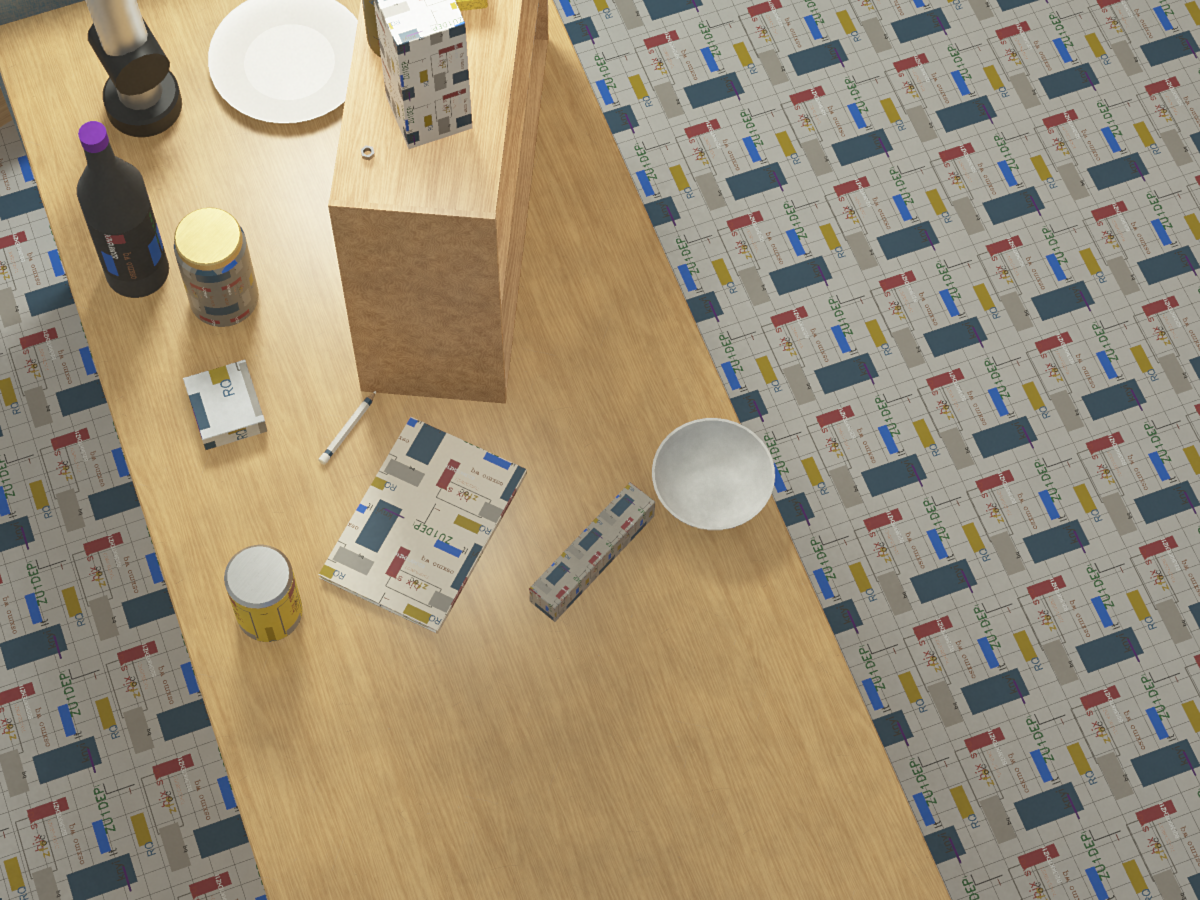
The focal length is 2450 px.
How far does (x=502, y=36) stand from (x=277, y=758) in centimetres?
81.2

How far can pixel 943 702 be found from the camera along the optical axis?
134.95 inches

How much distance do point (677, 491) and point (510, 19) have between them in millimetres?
575

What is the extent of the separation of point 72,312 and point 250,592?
46.83 inches

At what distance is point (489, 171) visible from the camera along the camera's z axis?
8.168ft

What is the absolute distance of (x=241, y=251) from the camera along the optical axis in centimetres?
277.8

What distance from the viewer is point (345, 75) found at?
3022mm

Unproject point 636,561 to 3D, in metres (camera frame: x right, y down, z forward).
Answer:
(0.041, 0.126, 2.762)

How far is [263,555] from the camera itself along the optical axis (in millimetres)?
2642

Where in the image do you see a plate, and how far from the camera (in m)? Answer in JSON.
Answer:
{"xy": [283, 58], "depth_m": 3.040}

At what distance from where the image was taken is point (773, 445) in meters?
3.595

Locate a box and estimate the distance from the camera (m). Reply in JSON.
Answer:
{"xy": [425, 67], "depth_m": 2.382}

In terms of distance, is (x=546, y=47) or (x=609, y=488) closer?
(x=609, y=488)

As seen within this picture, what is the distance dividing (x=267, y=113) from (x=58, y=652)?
35.58 inches

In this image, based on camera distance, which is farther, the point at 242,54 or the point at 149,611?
the point at 149,611

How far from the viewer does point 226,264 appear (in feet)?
9.068

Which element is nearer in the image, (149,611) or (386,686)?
(386,686)

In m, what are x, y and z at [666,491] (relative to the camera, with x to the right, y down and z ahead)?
(0.075, 0.047, 2.777)

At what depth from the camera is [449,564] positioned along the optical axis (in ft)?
9.009
